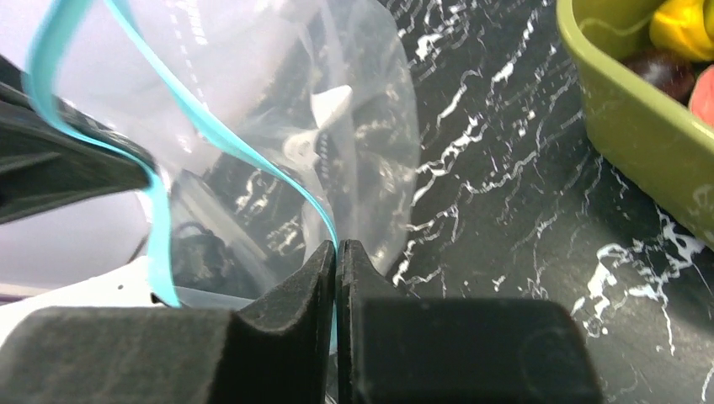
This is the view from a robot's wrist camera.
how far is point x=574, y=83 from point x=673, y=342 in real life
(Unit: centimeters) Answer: 25.6 cm.
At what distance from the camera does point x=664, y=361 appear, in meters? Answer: 0.276 m.
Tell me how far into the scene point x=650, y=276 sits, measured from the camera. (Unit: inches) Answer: 11.7 in.
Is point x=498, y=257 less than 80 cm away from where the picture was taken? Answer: Yes.
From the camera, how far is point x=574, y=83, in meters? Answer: 0.380 m.
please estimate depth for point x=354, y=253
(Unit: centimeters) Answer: 12.2 cm.
